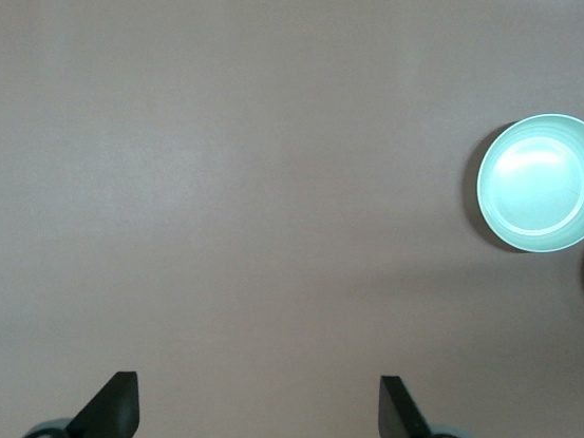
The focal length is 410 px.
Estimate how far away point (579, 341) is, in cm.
63.6
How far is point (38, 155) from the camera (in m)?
0.617
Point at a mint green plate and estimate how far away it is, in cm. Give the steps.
Pixel: (546, 183)
Edge pixels: (546, 114), (546, 251)
Apparent span = 251 - 114 = 137 px
Real span ≈ 19.8 cm
Depth = focal length · real span / apparent span = 410 · 19.8 / 137 = 59.3 cm
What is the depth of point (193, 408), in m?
0.659
